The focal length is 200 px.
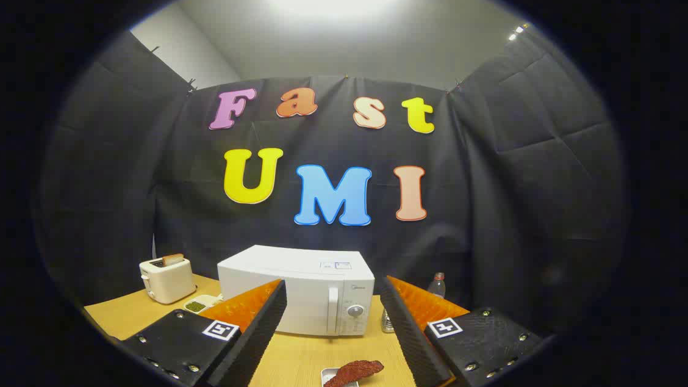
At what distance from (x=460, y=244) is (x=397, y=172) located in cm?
50.8

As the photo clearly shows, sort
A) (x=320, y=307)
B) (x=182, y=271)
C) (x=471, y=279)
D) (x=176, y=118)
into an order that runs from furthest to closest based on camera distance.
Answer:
1. (x=176, y=118)
2. (x=471, y=279)
3. (x=182, y=271)
4. (x=320, y=307)

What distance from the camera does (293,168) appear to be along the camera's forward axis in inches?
35.75

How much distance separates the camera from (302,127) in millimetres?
963

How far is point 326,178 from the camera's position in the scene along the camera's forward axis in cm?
90.5

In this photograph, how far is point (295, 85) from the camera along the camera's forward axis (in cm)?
103.6

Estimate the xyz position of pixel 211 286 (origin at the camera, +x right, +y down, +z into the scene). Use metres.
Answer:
(-0.594, 0.478, 0.663)

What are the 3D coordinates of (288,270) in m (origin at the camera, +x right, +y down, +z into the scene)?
(-0.140, 0.224, 0.462)

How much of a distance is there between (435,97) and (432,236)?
97.0 cm

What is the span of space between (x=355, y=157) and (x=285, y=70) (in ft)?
6.841

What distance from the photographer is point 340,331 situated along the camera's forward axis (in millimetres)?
408

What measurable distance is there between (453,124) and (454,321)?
3.916 ft

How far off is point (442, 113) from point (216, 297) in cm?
154.3

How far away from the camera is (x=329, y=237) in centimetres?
85.9

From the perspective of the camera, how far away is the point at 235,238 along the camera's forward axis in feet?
2.721

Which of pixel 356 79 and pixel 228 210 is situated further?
pixel 356 79

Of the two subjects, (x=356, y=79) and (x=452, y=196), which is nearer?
(x=452, y=196)

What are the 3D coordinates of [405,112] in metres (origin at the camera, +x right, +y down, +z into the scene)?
(0.354, -0.531, 1.023)

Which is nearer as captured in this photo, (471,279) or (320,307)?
(320,307)

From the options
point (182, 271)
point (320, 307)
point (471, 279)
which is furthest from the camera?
point (471, 279)

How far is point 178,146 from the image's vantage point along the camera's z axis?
880 millimetres

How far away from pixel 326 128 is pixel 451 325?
101.6 centimetres

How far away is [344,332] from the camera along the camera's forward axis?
40.9 centimetres
